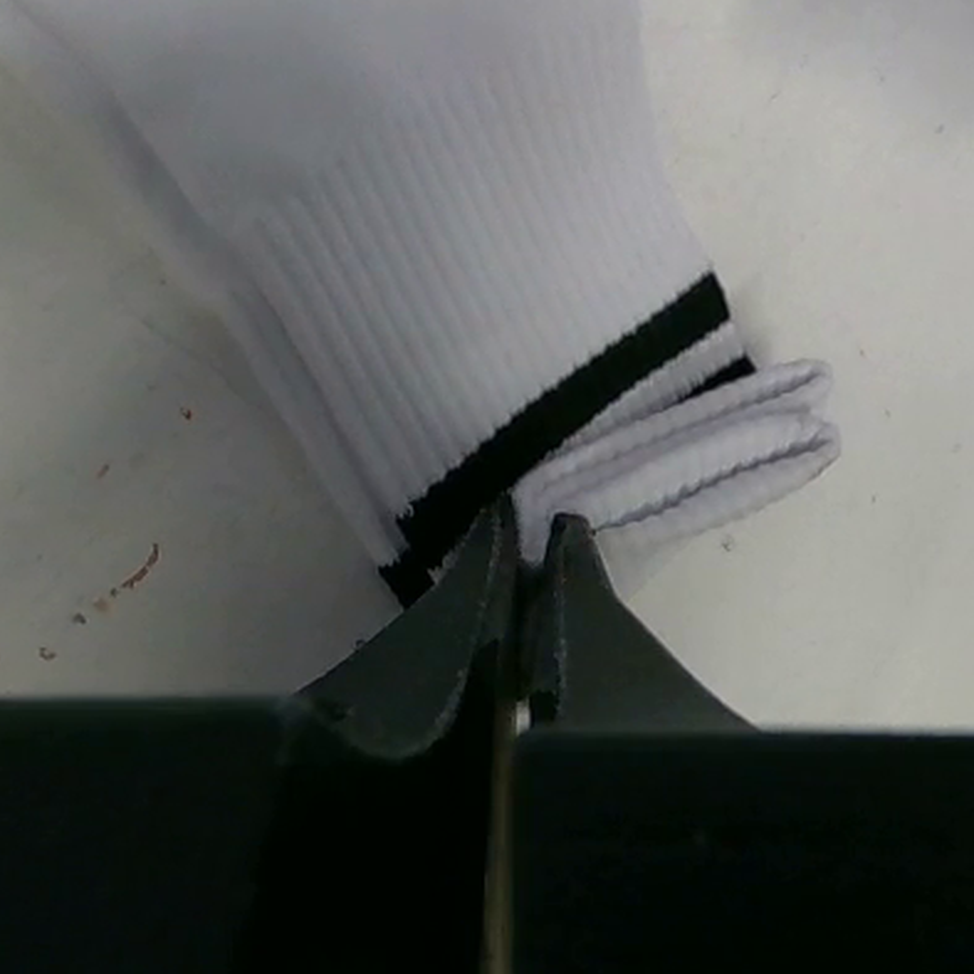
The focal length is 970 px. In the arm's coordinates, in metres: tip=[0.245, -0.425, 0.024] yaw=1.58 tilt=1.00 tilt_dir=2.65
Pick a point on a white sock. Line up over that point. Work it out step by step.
White sock: at (411, 139)
Going straight down, the gripper lands at: (500, 521)
Offset right in the picture ≈ -0.018 m
Offset up in the picture ≈ 0.058 m
Picture right, in the arm's axes = (cos(yaw), sin(yaw)) = (cos(1.58), sin(1.58)) = (-0.009, 1.000)
Picture up, in the arm's axes = (-sin(yaw), cos(yaw)) = (-1.000, -0.009)
Move = offset right · picture right + offset up · picture up = -0.018 · (-0.009, 1.000) + 0.058 · (-1.000, -0.009) = (-0.058, -0.019) m
Target = tip + move = (0.245, -0.425) + (-0.058, -0.019) = (0.187, -0.444) m
Distance to move = √((-0.058)² + (-0.019)²) = 0.061 m
Lined up before moving (within 0.02 m)? 0.061 ≥ 0.02, so no
